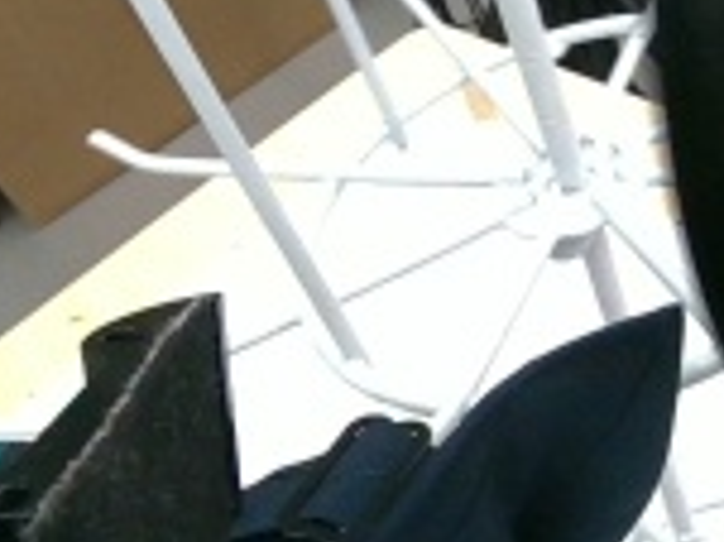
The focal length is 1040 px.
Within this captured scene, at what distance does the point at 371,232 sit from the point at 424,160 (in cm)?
5.7

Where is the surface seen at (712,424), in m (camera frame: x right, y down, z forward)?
(0.128, 0.056, 0.367)

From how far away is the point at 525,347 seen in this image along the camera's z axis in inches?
16.99

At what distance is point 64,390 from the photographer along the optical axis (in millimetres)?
539

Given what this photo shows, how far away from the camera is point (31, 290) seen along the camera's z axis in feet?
6.123

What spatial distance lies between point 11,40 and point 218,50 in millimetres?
379

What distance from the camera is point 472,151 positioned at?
0.546m

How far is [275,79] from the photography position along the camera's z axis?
2.172m

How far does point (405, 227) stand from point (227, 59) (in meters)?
1.661

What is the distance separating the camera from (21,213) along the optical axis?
2070 millimetres

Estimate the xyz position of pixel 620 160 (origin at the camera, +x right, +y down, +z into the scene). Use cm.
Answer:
(12.6, -5.3, 49.6)

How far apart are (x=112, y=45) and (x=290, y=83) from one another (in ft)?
1.145

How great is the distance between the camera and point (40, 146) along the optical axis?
6.574 feet

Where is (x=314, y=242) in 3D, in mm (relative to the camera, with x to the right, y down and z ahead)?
(-23, -14, 540)

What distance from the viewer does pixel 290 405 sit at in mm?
462

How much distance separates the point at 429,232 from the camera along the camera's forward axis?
51.2 centimetres

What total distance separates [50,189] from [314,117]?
150.8 cm
